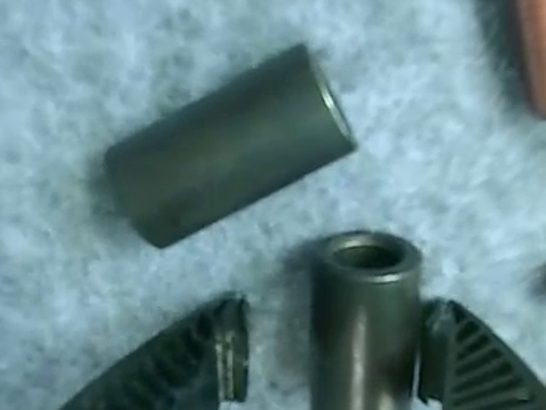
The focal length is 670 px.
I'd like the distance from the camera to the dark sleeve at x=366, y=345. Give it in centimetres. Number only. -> 10
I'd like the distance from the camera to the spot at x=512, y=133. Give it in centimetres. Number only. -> 11
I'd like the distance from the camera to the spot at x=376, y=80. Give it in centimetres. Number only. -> 10
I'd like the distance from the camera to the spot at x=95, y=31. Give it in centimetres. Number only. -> 10
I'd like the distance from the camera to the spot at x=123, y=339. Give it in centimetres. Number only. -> 12
